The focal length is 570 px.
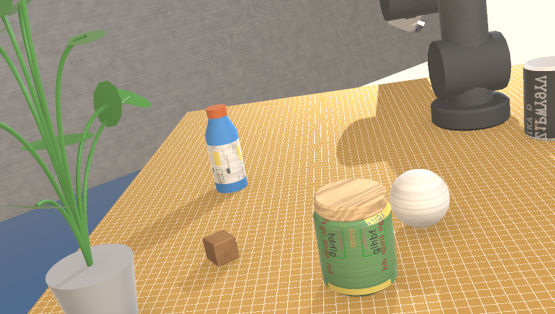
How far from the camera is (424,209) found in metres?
0.614

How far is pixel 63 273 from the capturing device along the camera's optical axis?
529 mm

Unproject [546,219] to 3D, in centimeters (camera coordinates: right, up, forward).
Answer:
(29.3, -6.9, 62.1)

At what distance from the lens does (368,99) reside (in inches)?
47.60

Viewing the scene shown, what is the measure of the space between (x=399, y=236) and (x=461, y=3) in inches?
17.37

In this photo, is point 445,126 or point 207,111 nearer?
point 207,111

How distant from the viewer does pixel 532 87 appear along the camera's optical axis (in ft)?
2.676

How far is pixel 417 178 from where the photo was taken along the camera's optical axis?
623 mm

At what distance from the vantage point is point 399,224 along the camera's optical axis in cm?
66.5

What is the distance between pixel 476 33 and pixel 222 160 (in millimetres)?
448

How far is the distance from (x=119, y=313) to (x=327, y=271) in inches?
7.82

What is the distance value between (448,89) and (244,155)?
0.358 m

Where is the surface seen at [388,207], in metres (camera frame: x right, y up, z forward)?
(0.104, -0.048, 0.535)

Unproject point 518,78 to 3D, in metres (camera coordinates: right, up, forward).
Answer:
(0.495, 0.161, 1.169)

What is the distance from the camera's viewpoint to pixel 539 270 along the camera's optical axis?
53.6 cm

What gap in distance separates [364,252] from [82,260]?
27.0 centimetres

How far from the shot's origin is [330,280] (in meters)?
0.546

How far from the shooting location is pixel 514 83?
1.140 meters

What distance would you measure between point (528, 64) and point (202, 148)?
57.6 centimetres
